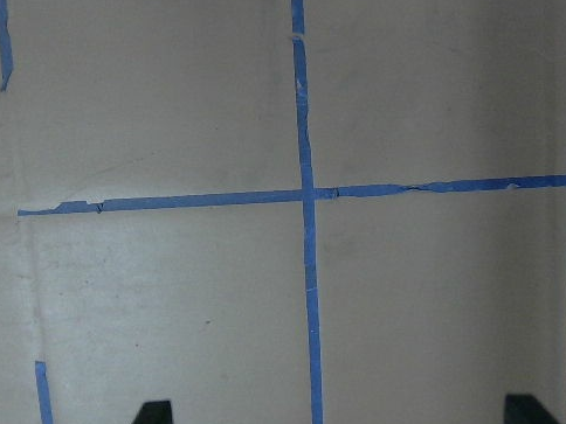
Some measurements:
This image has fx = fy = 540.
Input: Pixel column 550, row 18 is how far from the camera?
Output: ~17.5 in.
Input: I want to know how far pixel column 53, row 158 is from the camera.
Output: ~18.3 in.
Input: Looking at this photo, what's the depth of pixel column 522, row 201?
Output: ~18.4 in.
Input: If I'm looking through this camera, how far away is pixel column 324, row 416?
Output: ~19.6 in.
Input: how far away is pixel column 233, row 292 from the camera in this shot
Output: ~18.9 in.
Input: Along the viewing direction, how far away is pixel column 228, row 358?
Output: ~19.3 in.
